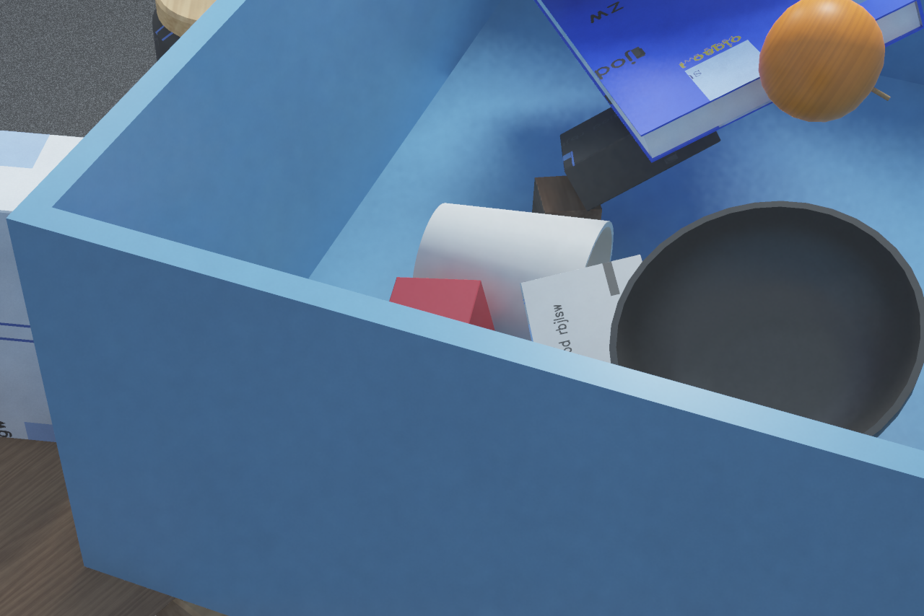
From where this photo was taken, how far away is the bowl @ (779, 314)?
(A) 229 centimetres
(B) 65 centimetres
(C) 122 centimetres
B

What depth does the camera see the spot at pixel (852, 218) at?
(A) 63 centimetres
(B) 43 centimetres
A

Which object has the greater depth, the spot at pixel (769, 166) or the spot at pixel (416, 280)?
(A) the spot at pixel (769, 166)
(B) the spot at pixel (416, 280)
A

Please report the distance between the lens and the spot at pixel (481, 149).
(A) 100 centimetres
(B) 456 centimetres
(C) 47 centimetres
(D) 213 centimetres
A

What's the distance to the spot at pixel (138, 418) from the camera position?
(A) 36 centimetres
(B) 65 centimetres
B

the camera and the spot at pixel (765, 111) more than 60 centimetres apart?
(A) Yes
(B) No
A

